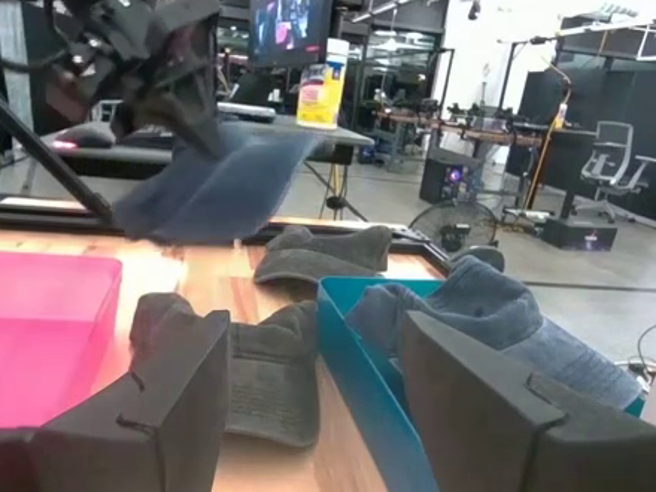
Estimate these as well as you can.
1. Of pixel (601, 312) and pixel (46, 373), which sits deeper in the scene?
pixel (601, 312)
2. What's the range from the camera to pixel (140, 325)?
40.2 centimeters
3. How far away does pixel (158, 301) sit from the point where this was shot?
40.1 centimeters
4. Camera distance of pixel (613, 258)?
412.6 centimeters
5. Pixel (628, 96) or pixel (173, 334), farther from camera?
pixel (628, 96)
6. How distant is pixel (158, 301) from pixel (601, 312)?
312.8 centimeters
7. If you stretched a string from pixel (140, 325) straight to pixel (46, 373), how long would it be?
8.5 centimeters
